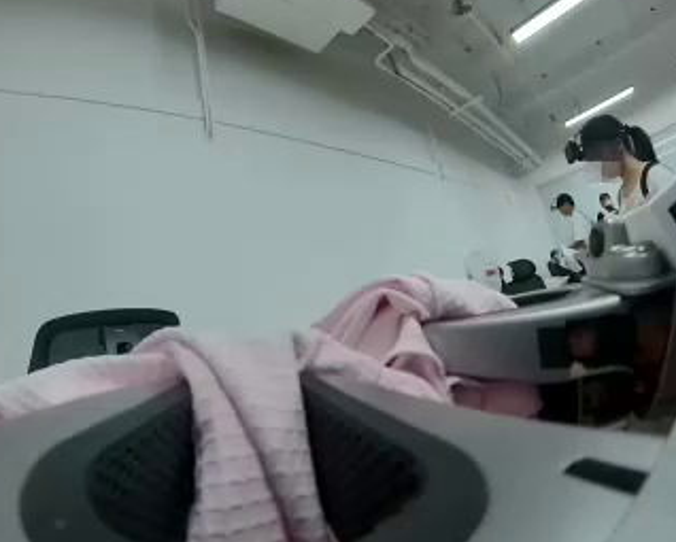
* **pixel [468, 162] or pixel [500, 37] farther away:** Pixel [468, 162].
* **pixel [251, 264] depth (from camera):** 5 ft.
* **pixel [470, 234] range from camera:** 12 ft.
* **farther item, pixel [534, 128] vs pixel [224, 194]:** Pixel [534, 128].
